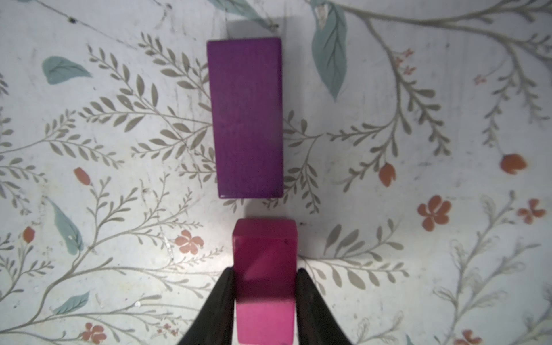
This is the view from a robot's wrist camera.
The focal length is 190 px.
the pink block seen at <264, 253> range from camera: 8.6 cm
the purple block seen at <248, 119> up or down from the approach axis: Up
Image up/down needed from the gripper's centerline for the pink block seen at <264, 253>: Up
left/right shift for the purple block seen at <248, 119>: Left: 0.8 cm
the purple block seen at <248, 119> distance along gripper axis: 1.6 cm
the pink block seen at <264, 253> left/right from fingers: Left: 0.2 cm
